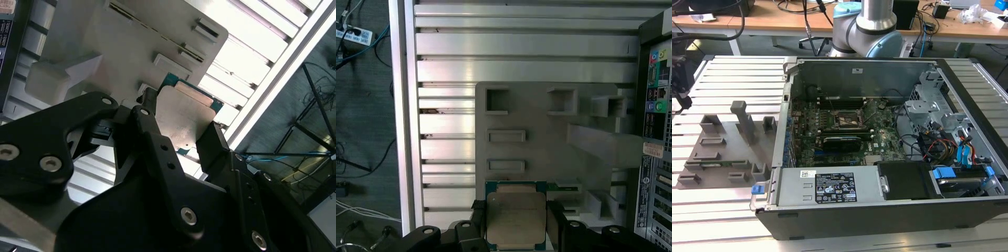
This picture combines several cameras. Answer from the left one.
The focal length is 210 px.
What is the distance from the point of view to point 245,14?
285 mm

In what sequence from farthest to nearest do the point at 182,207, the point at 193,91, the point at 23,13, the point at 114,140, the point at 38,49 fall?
the point at 38,49 > the point at 23,13 > the point at 193,91 > the point at 114,140 > the point at 182,207

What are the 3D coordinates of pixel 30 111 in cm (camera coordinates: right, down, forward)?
(-21.9, -2.1, 32.9)

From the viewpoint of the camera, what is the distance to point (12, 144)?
0.200ft

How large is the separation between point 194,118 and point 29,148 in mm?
103

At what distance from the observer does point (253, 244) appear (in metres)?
0.063

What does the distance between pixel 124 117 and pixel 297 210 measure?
3.68 inches

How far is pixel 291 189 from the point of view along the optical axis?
58.41 inches

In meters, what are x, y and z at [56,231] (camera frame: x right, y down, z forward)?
(-0.029, 0.028, 0.054)

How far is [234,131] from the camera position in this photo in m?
0.357

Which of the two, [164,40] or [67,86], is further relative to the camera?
[164,40]

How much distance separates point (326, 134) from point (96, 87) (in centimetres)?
151.1

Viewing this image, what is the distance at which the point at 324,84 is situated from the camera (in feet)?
3.901

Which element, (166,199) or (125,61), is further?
(125,61)

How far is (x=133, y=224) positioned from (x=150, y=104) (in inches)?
3.08

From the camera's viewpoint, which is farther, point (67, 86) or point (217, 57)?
point (217, 57)

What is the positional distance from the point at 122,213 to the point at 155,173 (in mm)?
18

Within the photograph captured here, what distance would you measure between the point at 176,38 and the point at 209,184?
24.5cm

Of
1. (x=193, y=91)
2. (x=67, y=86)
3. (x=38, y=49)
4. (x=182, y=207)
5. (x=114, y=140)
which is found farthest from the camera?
(x=38, y=49)

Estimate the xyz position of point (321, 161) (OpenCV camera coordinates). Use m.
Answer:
(1.052, 0.248, 1.395)

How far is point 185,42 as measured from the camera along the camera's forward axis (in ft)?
0.950

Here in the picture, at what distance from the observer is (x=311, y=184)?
1477 mm

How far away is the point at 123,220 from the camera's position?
6.0 centimetres
